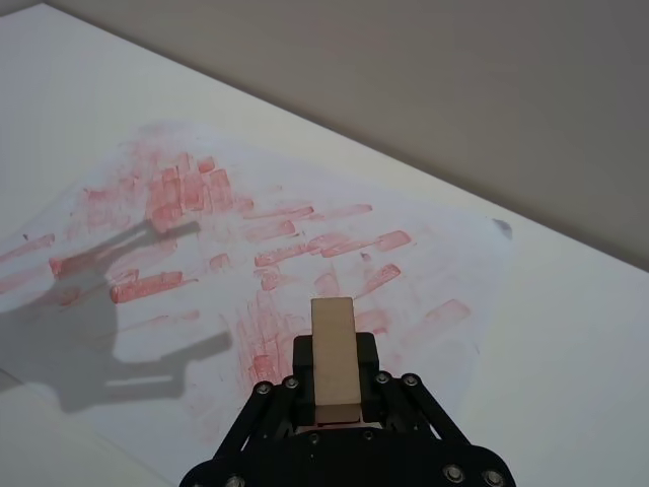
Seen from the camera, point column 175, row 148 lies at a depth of 300 mm.
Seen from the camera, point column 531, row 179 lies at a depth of 234 mm.
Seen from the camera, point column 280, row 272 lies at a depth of 229 mm.
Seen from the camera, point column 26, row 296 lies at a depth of 232 mm.
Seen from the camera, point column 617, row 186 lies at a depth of 205 mm.
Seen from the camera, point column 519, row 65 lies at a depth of 199 mm.
